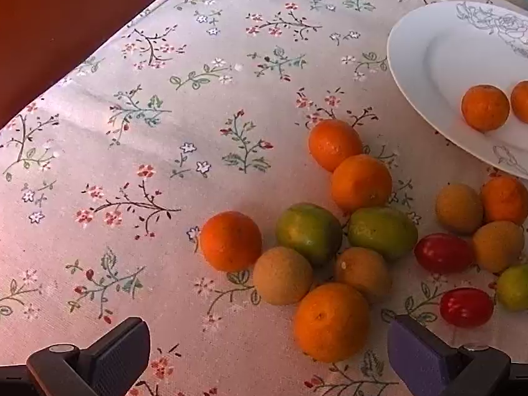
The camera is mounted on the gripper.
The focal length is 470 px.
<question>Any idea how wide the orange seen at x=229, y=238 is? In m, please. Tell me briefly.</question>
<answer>Probably around 0.030 m.</answer>
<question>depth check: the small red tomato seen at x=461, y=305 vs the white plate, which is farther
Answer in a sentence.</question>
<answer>The white plate is farther.</answer>
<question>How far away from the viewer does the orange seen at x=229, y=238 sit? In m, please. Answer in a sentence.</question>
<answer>It's roughly 0.216 m from the lens.</answer>
